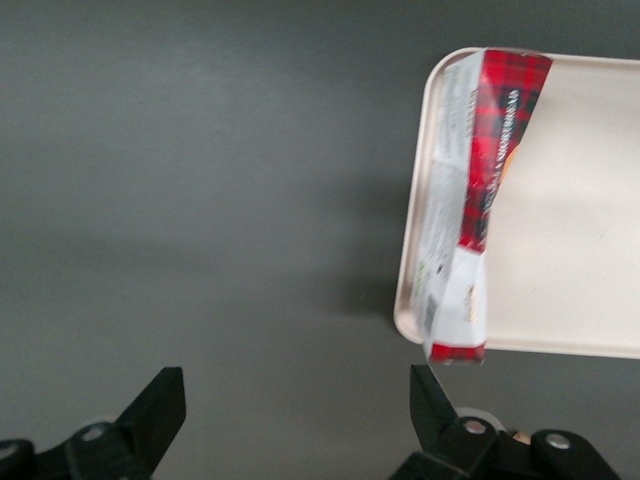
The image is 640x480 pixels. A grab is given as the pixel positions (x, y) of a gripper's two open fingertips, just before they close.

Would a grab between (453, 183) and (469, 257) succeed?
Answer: No

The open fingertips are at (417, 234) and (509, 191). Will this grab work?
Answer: Yes

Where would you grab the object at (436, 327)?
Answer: [[411, 254], [505, 241]]

